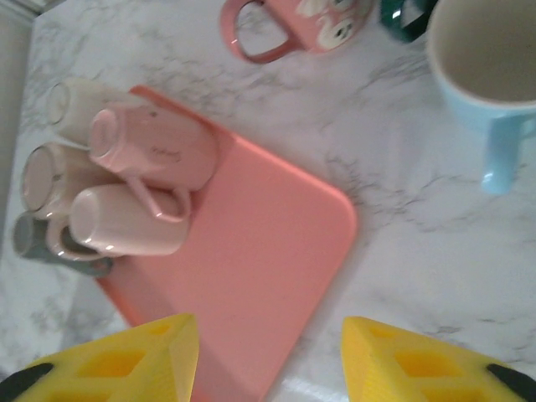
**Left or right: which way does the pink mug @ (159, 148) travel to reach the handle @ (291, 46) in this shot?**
right

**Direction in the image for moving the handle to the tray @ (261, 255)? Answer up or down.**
down

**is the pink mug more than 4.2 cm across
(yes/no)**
yes

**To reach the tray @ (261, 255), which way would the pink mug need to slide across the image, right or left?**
right

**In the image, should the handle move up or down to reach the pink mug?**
down

